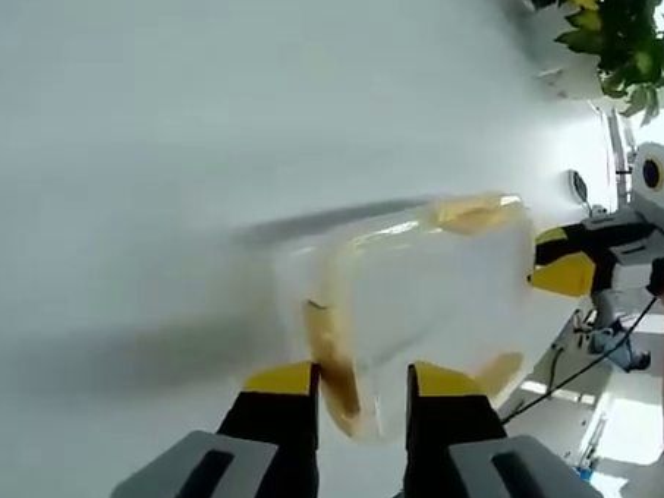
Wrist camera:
distance camera the white table at (194, 79)
No need to be exact.
Answer:
The distance from the camera to the white table at (194, 79) is 14 cm.
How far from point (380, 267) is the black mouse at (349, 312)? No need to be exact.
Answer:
I don't see a black mouse.
